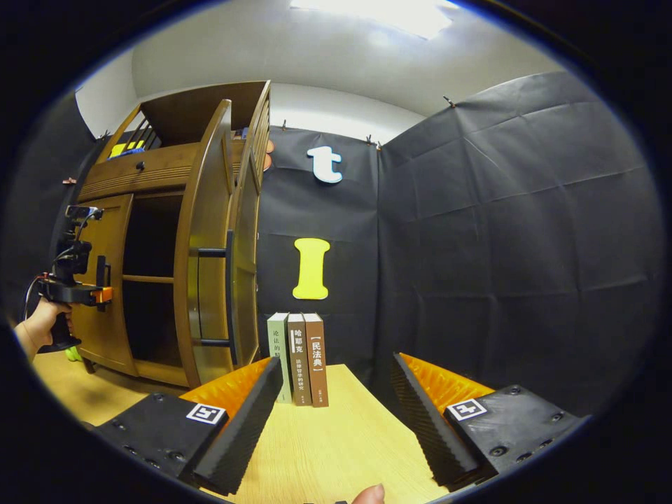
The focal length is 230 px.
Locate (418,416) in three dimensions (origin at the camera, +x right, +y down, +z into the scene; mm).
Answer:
(39, 85, 72)

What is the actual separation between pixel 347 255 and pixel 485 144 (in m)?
0.90

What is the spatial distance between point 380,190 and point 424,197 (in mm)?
376

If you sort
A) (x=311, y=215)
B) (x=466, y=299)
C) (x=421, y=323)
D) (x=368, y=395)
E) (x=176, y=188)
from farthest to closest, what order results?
(x=311, y=215), (x=421, y=323), (x=466, y=299), (x=368, y=395), (x=176, y=188)

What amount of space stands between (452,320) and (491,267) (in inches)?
10.67

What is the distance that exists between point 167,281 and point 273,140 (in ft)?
3.81

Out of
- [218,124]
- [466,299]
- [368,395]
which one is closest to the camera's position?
[218,124]

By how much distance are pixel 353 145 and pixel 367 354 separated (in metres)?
1.45

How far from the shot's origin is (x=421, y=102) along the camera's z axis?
2.13 metres

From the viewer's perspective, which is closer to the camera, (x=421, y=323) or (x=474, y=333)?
(x=474, y=333)

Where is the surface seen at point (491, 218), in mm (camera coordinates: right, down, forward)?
(555, -138, 659)

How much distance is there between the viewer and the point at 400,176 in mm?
1145

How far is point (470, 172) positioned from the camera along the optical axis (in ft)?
2.43

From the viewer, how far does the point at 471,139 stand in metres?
0.72

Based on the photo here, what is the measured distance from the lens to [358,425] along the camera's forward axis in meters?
0.38

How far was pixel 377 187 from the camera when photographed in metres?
1.32

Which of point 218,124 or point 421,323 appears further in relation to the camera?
point 421,323

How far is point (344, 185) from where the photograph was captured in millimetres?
1237

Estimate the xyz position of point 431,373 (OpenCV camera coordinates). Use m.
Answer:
(0.054, 0.077, 0.102)

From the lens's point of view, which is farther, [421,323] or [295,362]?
[421,323]

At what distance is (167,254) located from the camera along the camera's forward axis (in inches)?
24.91

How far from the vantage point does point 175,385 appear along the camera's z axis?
337 millimetres

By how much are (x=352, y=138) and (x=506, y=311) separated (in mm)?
1429
